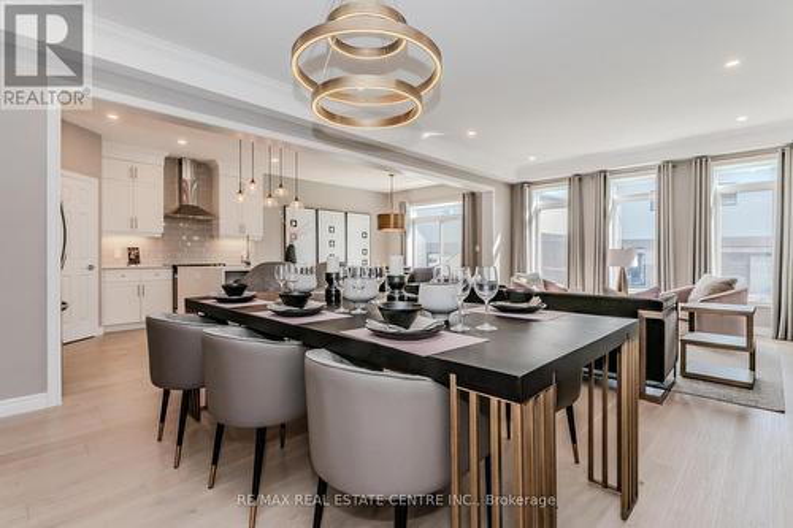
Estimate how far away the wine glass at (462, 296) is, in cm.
167.0
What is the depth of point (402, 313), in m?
1.436
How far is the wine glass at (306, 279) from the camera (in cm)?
221.7
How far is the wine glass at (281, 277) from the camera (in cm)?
220.3
